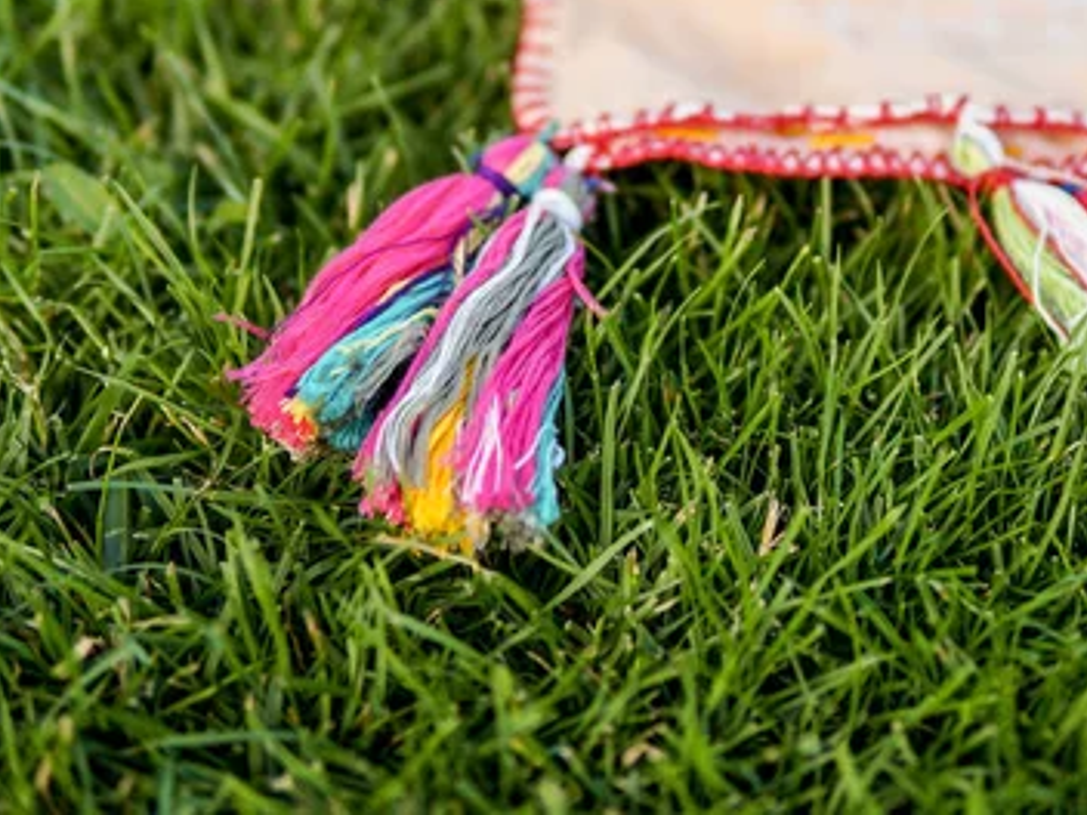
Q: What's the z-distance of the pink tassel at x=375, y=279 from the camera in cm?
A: Roughly 55.8 centimetres from the viewpoint.
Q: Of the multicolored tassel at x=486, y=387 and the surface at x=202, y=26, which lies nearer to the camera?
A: Should be the multicolored tassel at x=486, y=387.
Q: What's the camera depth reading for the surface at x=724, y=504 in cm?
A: About 54.4 centimetres from the camera.
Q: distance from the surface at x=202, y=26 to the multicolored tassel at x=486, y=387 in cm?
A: Somewhere around 14.6 centimetres.
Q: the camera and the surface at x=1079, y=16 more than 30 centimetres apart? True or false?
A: True.
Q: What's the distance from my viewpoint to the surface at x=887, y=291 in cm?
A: I'd estimate 59.3 centimetres.
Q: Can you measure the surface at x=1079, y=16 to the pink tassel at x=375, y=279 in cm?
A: ~17.6 centimetres
